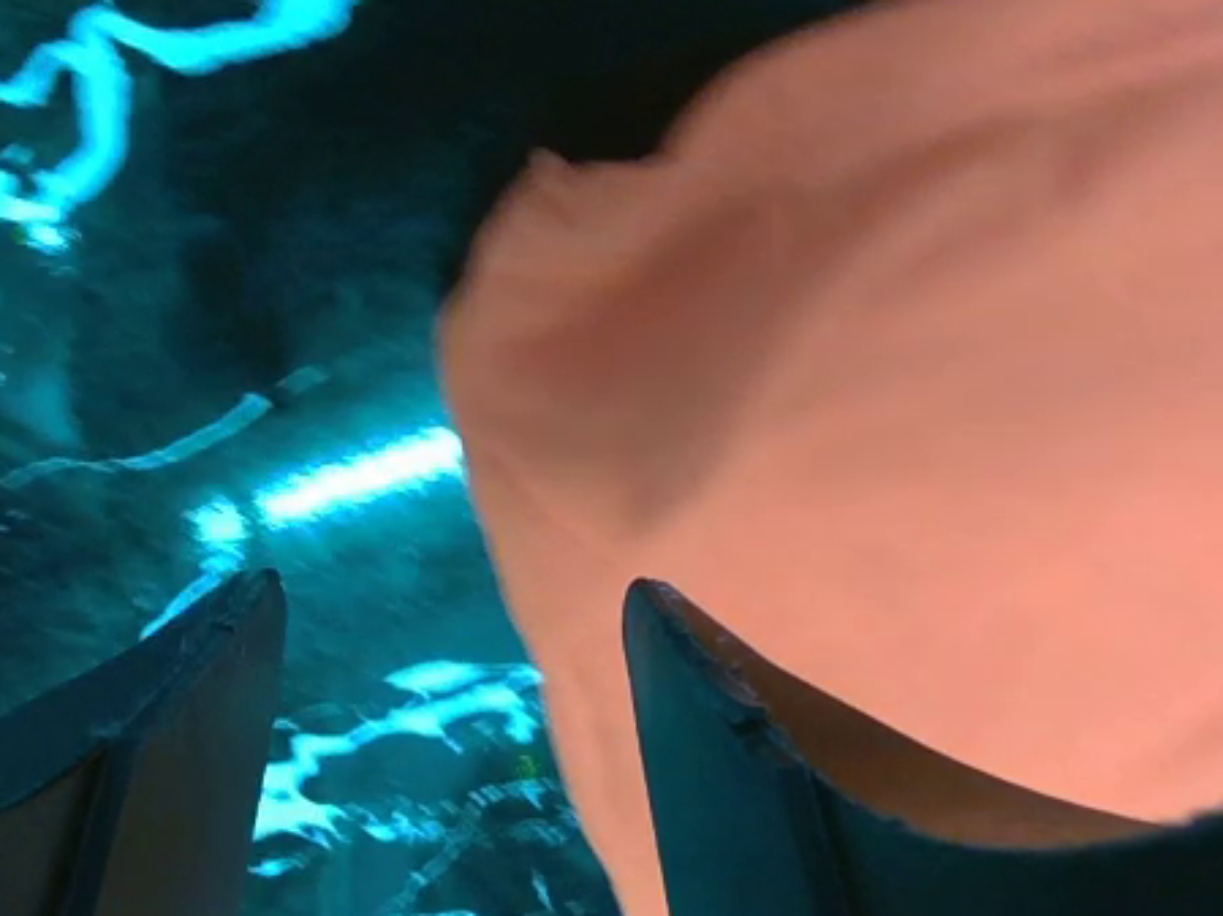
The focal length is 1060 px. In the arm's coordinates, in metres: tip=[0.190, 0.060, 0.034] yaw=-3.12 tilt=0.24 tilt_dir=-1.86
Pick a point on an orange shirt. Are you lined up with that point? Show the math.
Orange shirt: pixel (936, 365)
Spot straight below the gripper: (442, 492)
Error right in the image ≈ 0.076 m
Error up in the image ≈ 0.022 m
Image right, in the arm's axes = (cos(yaw), sin(yaw)) = (cos(-3.12), sin(-3.12)) = (-1.000, -0.022)
Image up, in the arm's axes = (-sin(yaw), cos(yaw)) = (0.022, -1.000)
Move = error right × image right + error up × image up = 0.076 × (-1.000, -0.022) + 0.022 × (0.022, -1.000) = (-0.076, -0.024) m
New position = tip + move = (0.190, 0.060) + (-0.076, -0.024) = (0.114, 0.036) m
Length of the move = √((-0.076)² + (-0.024)²) = 0.080 m
Lined up (within 0.02 m)? 0.080 ≥ 0.02, so no
